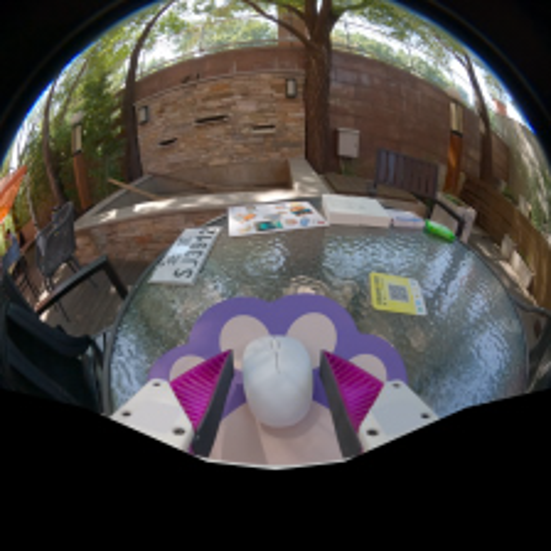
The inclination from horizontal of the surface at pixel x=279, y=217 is 1 degree.
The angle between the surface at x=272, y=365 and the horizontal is 16 degrees.
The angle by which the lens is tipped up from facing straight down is 51 degrees.
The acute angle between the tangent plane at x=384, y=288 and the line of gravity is 89 degrees.
